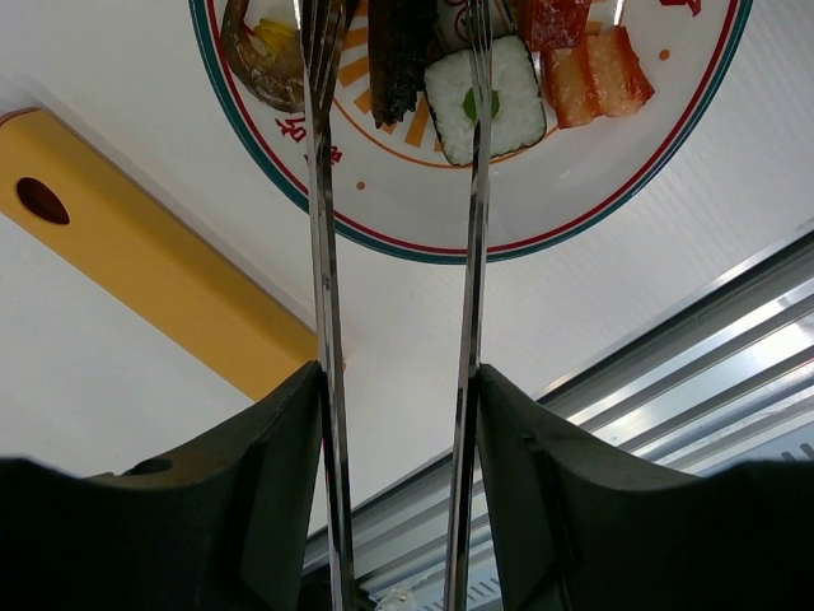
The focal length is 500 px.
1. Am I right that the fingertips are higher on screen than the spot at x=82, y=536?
Yes
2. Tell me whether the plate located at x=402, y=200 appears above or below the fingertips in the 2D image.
Above
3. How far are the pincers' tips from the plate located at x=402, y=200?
Roughly 106 millimeters
